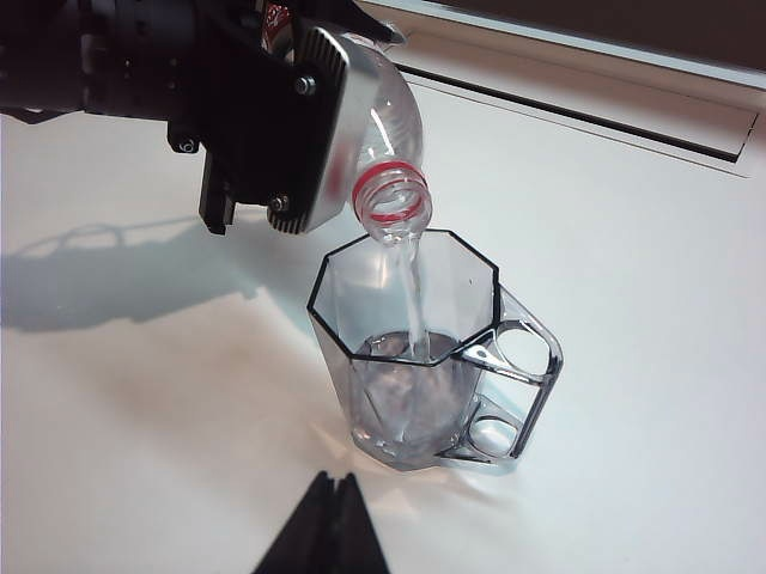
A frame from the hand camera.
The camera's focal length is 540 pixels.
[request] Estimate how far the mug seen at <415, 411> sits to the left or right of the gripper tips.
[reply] 1.8 centimetres right.
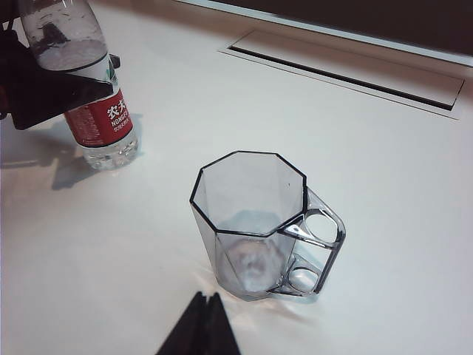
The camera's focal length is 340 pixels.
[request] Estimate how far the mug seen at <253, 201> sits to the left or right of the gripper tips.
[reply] 1.6 centimetres right.
